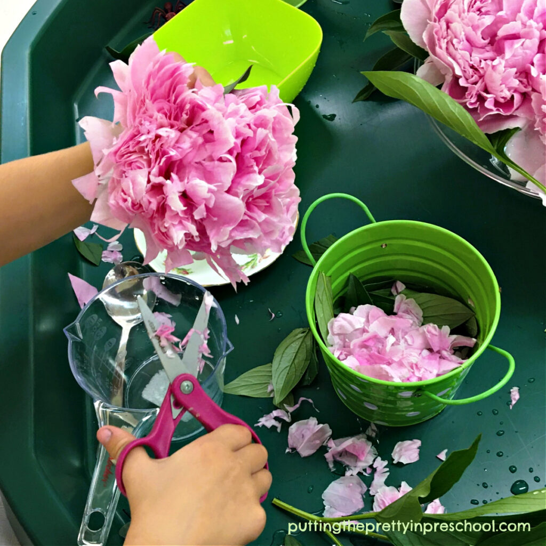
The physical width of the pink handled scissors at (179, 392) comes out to 6 cm.
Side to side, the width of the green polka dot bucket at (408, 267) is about 13 cm.
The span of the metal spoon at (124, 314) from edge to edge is 3 cm.
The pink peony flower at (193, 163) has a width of 13 cm.
